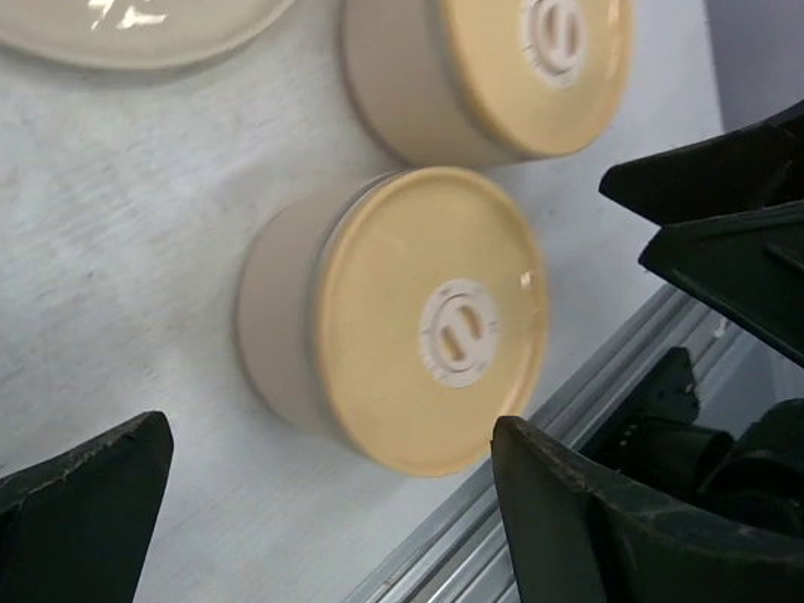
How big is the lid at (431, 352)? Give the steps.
True size ≈ 11.1 cm
Endpoints: (431, 169), (431, 475)
Apparent size = 475 - 169 = 306 px
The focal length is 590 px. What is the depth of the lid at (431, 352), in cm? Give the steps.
Distance from the camera = focal length × true size / apparent size = 590 × 11.1 / 306 = 21.4 cm
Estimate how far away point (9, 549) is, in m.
0.08
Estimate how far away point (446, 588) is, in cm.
34.8
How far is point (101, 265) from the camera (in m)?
0.21
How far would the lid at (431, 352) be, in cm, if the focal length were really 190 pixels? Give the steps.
Distance from the camera = focal length × true size / apparent size = 190 × 11.1 / 306 = 6.9 cm
